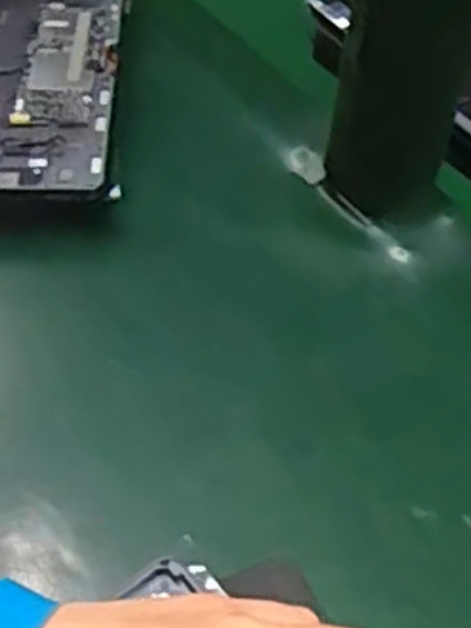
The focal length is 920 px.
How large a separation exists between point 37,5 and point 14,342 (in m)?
0.247

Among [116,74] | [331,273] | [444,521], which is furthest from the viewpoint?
[116,74]

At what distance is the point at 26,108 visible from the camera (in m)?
0.516

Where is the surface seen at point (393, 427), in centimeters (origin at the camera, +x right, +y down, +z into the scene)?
(7.0, 5.1, 42.5)

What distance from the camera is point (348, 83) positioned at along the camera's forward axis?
1.533 feet

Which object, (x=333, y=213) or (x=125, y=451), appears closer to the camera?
(x=125, y=451)

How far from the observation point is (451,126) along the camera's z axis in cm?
48.4

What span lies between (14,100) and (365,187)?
0.203m

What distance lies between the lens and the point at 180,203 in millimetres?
494

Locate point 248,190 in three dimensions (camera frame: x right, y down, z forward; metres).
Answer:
(0.007, -0.068, 0.511)

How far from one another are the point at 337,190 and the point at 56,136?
159 mm

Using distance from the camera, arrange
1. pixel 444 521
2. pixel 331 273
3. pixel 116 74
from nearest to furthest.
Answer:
pixel 444 521
pixel 331 273
pixel 116 74

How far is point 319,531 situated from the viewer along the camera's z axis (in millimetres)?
388

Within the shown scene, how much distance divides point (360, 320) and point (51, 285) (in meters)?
0.158

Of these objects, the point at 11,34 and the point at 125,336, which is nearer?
the point at 125,336

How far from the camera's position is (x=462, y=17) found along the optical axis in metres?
0.440

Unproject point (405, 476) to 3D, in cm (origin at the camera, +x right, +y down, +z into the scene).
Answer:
(7.2, 7.0, 40.7)

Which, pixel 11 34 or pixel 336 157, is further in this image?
pixel 11 34

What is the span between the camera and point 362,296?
0.471m

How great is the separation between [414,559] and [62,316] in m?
0.208

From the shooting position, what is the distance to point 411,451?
416 millimetres

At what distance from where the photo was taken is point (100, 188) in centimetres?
48.0

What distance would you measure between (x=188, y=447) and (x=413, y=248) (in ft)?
0.519
